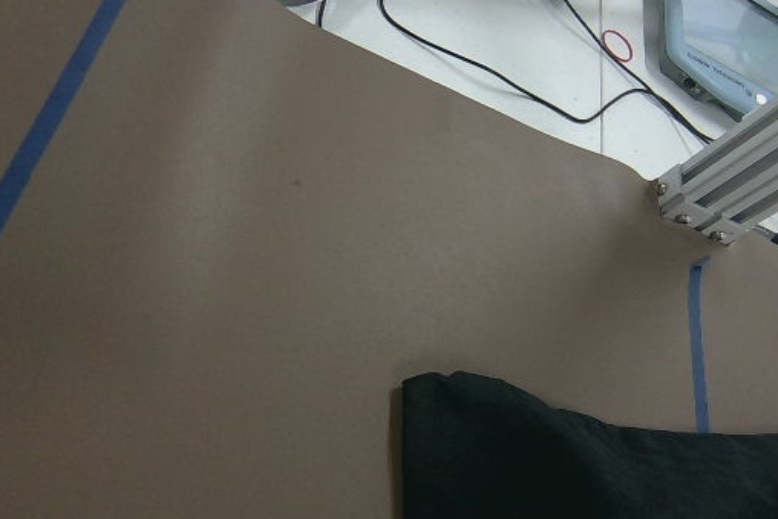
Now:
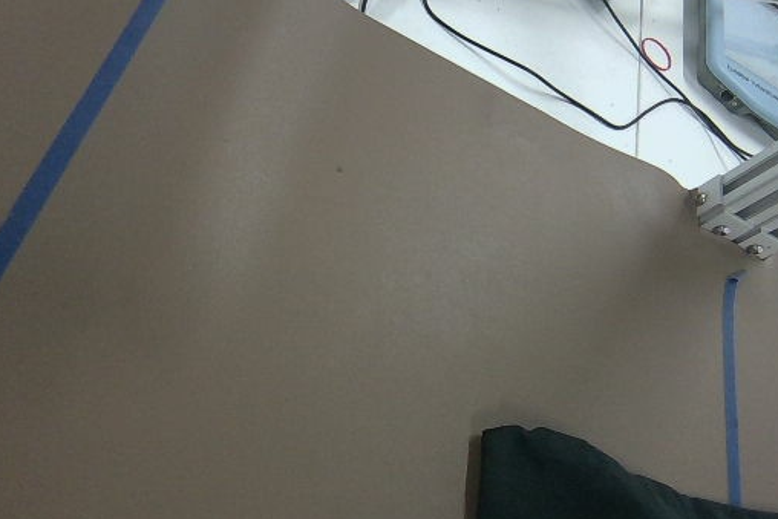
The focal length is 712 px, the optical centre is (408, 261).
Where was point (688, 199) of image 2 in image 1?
[649, 190]
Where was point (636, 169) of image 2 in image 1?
[596, 164]
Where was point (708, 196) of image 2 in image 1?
[668, 186]
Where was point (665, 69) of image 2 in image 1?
[626, 60]
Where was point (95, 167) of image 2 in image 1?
[48, 196]
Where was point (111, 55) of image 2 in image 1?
[59, 83]
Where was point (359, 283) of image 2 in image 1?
[321, 295]
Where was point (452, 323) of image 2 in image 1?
[417, 328]
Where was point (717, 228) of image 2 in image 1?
[679, 217]
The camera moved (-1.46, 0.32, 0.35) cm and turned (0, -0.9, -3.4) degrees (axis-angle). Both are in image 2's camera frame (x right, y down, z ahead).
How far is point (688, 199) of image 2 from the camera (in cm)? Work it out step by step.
Same point in image 1: (649, 190)
Lens distortion: small
Without the rotation = (649, 190) rotated by (0, 0.9, 3.4) degrees = (665, 204)
Parallax in x = 665 - 688 = -23 px
Pixels from centre = 665 - 408 = 257 px
Depth = (focal length × move right - pixels from centre × move ahead) / parallax = (712 × (-1.46) - 257 × 0.35) / (-23) = (-1039.52 - 89.95) / (-23) = -1129.47 / (-23) = 49.1 cm
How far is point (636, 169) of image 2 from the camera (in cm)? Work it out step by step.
Same point in image 1: (596, 164)
Lens distortion: small
Without the rotation = (596, 164) rotated by (0, 0.9, 3.4) degrees = (613, 175)
Parallax in x = 613 - 636 = -23 px
Pixels from centre = 613 - 408 = 205 px
Depth = (focal length × move right - pixels from centre × move ahead) / parallax = (712 × (-1.46) - 205 × 0.35) / (-23) = (-1039.52 - 71.75) / (-23) = -1111.27 / (-23) = 48.3 cm
